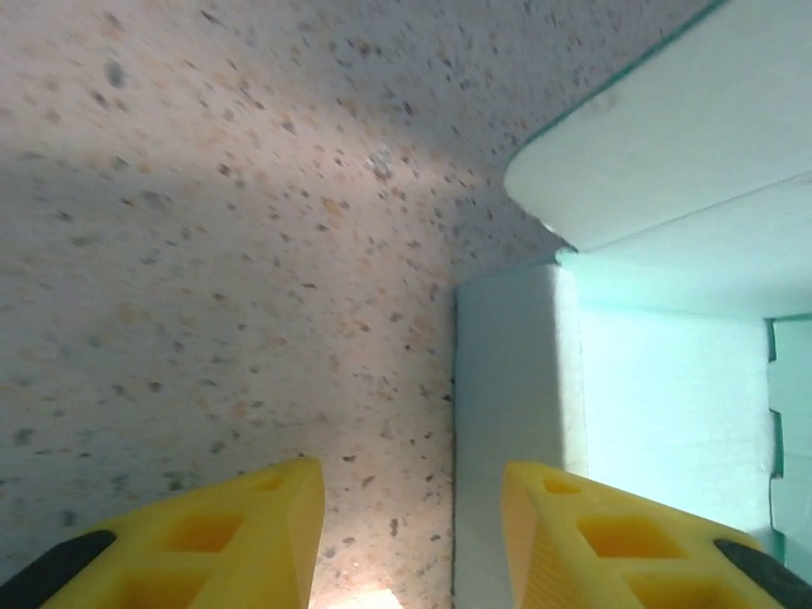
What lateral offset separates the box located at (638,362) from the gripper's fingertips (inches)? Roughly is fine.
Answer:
3 inches right
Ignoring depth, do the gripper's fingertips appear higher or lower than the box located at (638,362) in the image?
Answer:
lower
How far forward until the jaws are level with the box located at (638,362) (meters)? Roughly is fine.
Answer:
0.07 meters
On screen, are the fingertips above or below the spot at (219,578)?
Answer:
above
